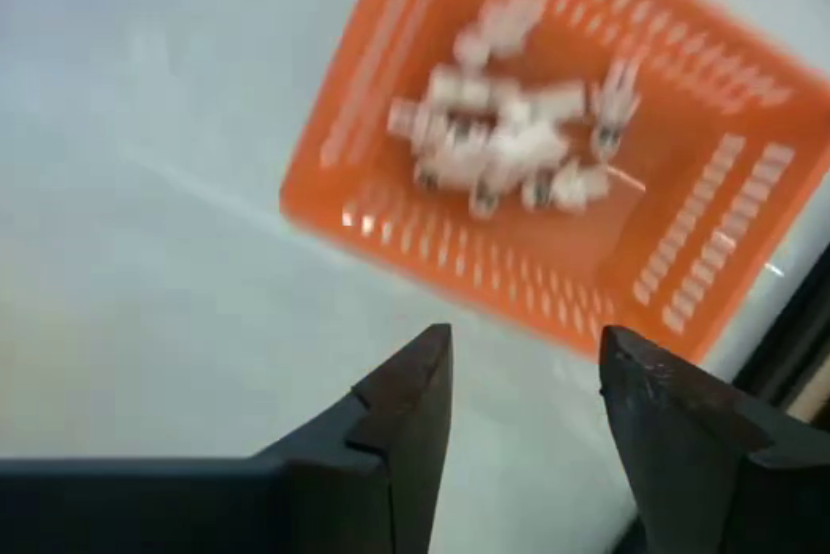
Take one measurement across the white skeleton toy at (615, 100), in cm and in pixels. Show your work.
True size ≈ 3.5 cm
Edges: (614, 155), (617, 61)
Size in the image = √((617 − 614)² + (155 − 61)²) = 94 px
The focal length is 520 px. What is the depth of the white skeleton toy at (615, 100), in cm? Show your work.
Distance from the camera = focal length × true size ÷ size in the image = 520 × 3.5 ÷ 94 = 19.4 cm
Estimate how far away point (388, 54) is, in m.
0.172
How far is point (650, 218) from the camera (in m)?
0.220
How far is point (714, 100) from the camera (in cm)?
19.9
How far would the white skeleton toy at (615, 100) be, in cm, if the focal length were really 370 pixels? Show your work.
Distance from the camera = focal length × true size ÷ size in the image = 370 × 3.5 ÷ 94 = 13.8 cm
